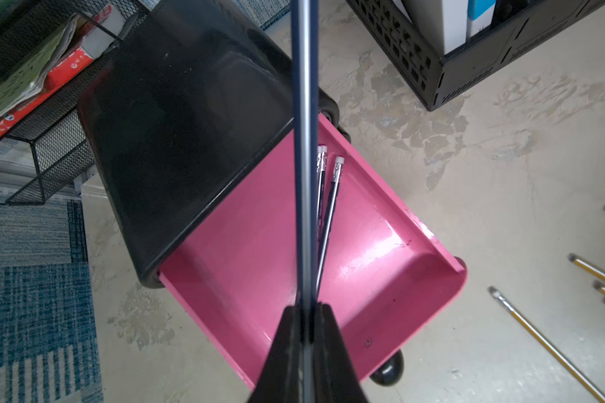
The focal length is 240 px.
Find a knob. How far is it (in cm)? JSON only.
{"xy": [387, 372], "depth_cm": 17.0}
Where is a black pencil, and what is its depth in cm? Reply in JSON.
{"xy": [305, 100], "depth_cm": 6.3}
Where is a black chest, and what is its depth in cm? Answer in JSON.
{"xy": [184, 100], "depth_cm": 19.0}
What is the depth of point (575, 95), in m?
0.259
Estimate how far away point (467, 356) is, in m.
0.244
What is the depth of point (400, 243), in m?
0.196
